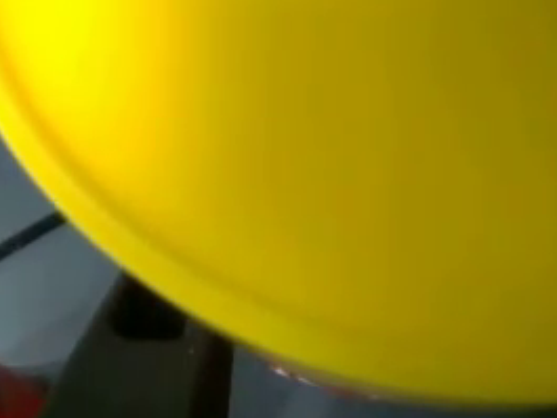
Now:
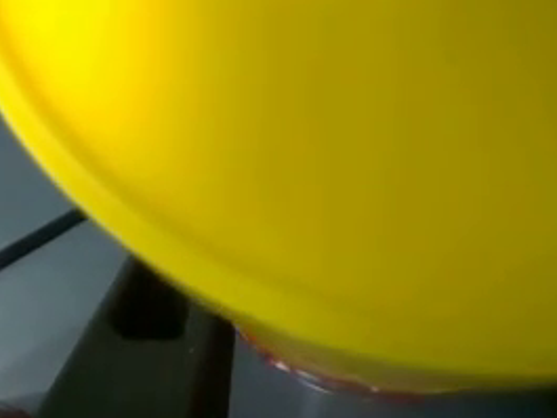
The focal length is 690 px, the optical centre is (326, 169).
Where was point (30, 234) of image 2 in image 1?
[49, 215]
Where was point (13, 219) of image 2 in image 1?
[33, 202]
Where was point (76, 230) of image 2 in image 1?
hidden
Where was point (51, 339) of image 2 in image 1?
[69, 311]
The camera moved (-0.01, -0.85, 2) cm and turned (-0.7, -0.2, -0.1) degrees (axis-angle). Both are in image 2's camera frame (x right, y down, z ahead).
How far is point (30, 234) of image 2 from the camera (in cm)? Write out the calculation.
In image 1: (49, 215)
Lens distortion: small
Without the rotation = (49, 215) rotated by (0.7, 0.2, 0.1) degrees = (52, 206)
Shift in y = 206 - 234 = -28 px
Pixels from centre = 206 - 169 = 37 px
Depth = (focal length * move down - pixels from centre * move ahead) / shift = (690 * (-0.85) - 37 * 2) / (-28) = (-586.5 - 74) / (-28) = -660.5 / (-28) = 23.6 cm
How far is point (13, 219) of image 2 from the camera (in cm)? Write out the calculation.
In image 1: (33, 202)
Lens distortion: small
Without the rotation = (33, 202) rotated by (0.7, 0.2, 0.1) degrees = (36, 193)
Shift in y = 193 - 219 = -26 px
Pixels from centre = 193 - 169 = 24 px
Depth = (focal length * move down - pixels from centre * move ahead) / shift = (690 * (-0.85) - 24 * 2) / (-26) = (-586.5 - 48) / (-26) = -634.5 / (-26) = 24.4 cm
